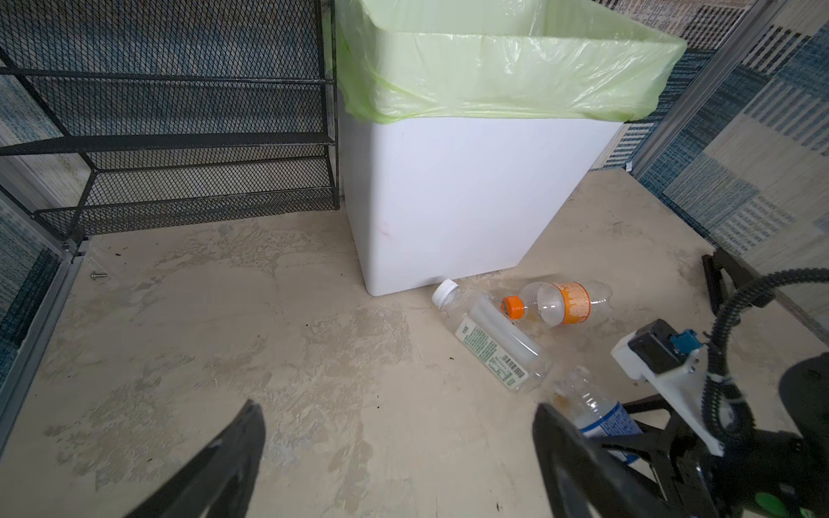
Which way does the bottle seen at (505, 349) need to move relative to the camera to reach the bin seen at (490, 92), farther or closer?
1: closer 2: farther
1: closer
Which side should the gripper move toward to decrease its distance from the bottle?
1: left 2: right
2: right
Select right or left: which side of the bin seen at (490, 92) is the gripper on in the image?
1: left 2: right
1: left
